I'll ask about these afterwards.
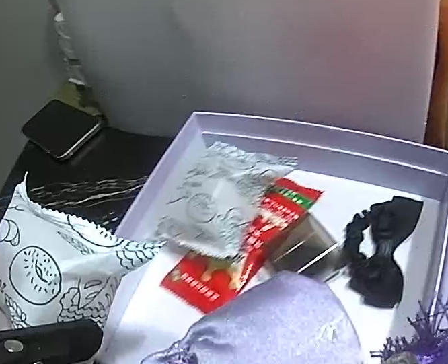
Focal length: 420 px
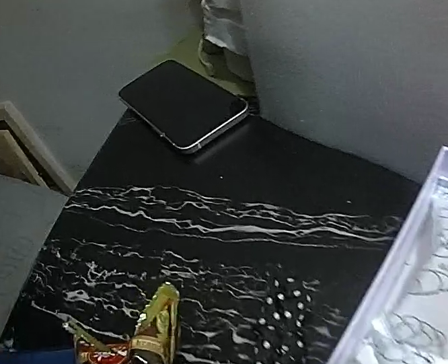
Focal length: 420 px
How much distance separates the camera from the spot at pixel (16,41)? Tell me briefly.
0.588 m from the camera.
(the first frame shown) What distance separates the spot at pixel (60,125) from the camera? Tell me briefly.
The spot at pixel (60,125) sits about 0.517 m away.
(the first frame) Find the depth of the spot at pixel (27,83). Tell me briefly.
It's 0.640 m away.
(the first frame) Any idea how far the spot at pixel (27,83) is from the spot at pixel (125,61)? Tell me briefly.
About 0.353 m, straight-line.
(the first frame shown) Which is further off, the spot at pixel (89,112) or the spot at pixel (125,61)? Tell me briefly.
The spot at pixel (89,112) sits farther back.
